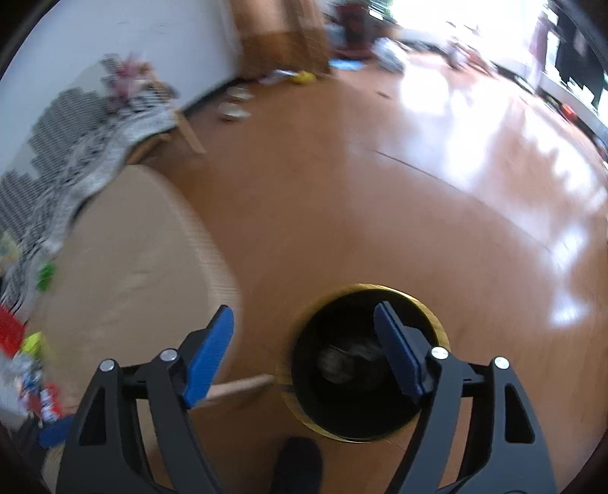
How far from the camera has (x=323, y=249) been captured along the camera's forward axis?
27.02 inches

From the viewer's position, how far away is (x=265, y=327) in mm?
603

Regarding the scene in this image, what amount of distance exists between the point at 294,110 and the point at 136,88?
0.879 meters

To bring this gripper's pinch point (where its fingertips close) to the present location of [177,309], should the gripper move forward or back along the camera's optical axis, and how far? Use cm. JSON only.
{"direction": "forward", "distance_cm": 5.2}

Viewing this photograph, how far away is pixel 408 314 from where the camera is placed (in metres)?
0.343

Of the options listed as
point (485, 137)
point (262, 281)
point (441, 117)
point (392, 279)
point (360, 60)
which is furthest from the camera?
point (360, 60)

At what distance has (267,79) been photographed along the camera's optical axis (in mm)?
1551

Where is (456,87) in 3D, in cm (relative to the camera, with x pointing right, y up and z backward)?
(108.1, 115.1, -109.7)

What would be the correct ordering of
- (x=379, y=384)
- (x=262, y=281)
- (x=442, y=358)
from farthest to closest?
(x=262, y=281) > (x=379, y=384) > (x=442, y=358)

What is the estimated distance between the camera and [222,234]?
0.794m

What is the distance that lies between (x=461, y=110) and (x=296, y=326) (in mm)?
1437

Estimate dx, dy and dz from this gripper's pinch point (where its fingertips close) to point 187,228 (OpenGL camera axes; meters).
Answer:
(-0.127, 0.059, -0.098)

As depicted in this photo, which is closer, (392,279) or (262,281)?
(392,279)

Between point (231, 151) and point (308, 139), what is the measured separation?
0.394 m

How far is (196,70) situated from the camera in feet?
4.311

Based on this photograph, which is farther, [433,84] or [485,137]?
[433,84]

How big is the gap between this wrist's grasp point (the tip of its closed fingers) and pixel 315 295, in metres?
0.502

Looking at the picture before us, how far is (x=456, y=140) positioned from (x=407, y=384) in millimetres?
1145

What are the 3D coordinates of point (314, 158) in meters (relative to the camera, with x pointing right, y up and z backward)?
(0.035, 0.367, -0.896)

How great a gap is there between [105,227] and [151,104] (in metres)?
0.836

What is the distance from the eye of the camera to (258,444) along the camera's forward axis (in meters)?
0.433

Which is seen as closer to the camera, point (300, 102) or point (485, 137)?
point (485, 137)

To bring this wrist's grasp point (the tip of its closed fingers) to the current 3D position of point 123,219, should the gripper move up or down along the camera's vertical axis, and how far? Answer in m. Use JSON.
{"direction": "up", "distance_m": 0.081}

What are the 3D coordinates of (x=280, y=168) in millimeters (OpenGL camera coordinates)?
(-102, 324, -903)

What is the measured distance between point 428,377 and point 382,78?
1.774 metres

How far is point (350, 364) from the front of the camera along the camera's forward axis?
0.472 m

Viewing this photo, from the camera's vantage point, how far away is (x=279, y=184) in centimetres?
85.6
